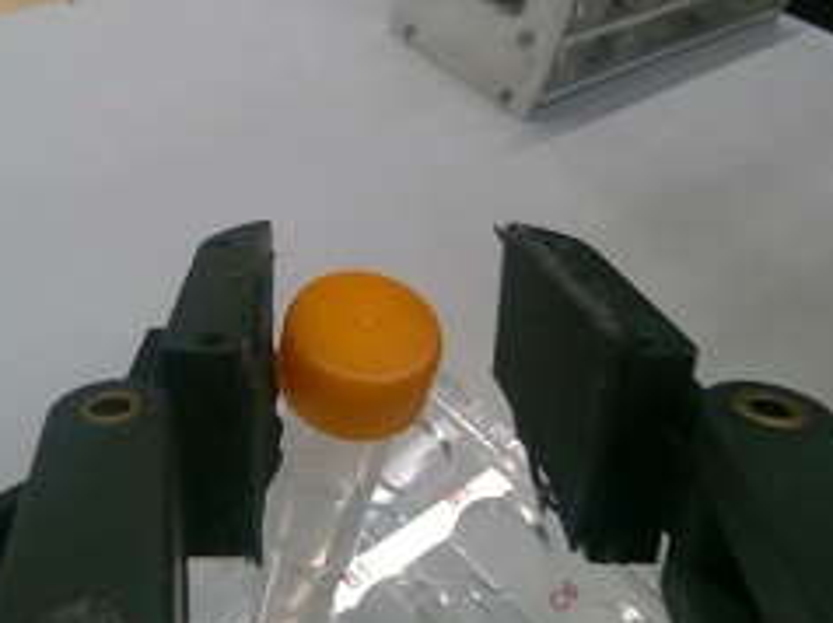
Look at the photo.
Please check if the orange cap's width goes beyond 5 centimetres. No
What distance is the orange cap from the camera at? Reply in plain English. The depth is 9.7 centimetres.
